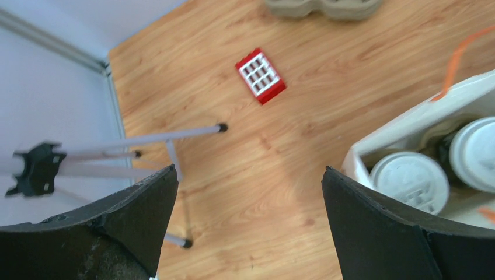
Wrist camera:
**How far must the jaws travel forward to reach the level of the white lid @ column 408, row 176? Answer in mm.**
around 84 mm

